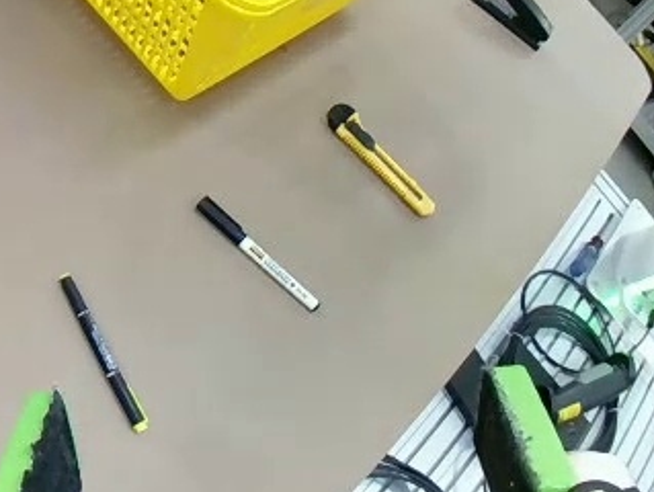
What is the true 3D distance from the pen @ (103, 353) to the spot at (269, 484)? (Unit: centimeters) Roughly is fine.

17

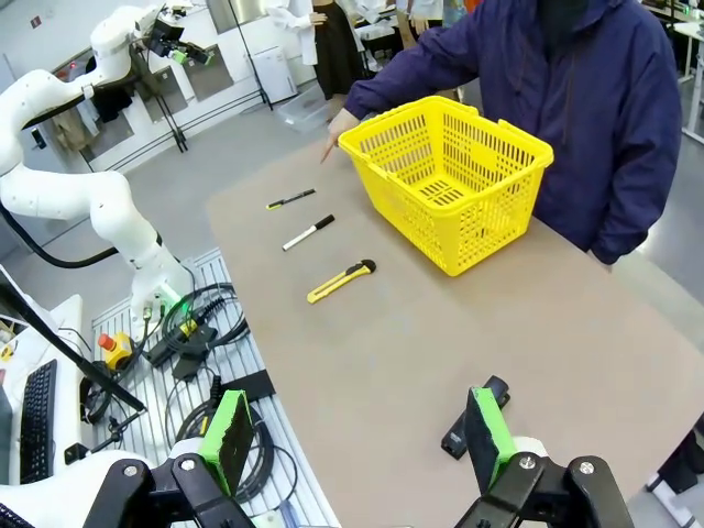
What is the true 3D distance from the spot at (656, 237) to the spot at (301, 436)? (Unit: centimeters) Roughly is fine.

180

